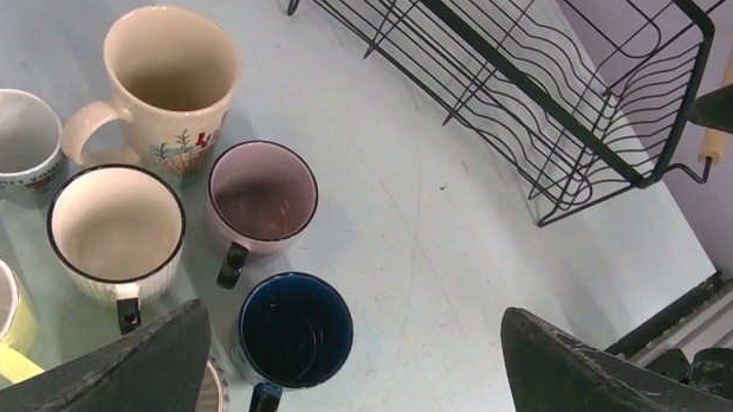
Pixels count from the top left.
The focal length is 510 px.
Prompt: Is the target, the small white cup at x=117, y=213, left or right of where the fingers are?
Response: left

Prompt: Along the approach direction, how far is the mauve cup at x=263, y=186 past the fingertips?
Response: 273 mm

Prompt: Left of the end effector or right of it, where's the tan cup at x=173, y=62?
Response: left

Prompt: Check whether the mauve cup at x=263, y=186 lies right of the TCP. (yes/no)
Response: no

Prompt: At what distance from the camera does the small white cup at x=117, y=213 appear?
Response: 414 mm

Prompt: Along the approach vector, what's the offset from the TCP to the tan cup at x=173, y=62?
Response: 290 mm

